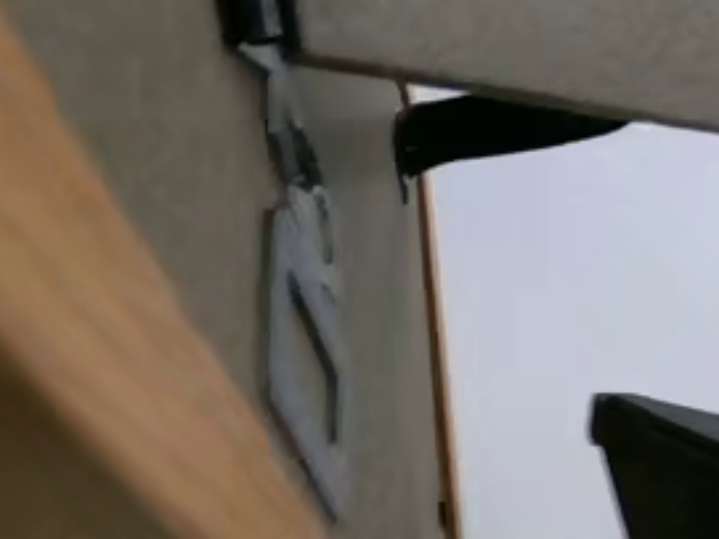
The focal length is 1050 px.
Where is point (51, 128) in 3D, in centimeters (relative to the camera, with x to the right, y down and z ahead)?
(-1.3, -0.6, 4.5)

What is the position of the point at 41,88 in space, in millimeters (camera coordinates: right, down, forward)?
(-14, -8, 45)

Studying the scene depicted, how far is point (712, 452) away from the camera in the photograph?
3.24 inches

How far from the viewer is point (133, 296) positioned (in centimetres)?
4.8

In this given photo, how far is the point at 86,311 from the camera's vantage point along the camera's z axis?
4.7 centimetres

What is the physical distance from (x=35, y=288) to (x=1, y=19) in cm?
1.4

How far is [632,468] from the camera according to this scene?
0.093m

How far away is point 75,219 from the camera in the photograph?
45 millimetres

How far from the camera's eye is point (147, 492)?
0.045 metres

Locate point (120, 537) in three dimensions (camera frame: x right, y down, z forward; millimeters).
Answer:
(-11, 12, 47)

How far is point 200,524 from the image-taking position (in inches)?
1.95

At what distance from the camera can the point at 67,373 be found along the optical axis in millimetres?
41

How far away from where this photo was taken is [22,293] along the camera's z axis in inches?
1.56
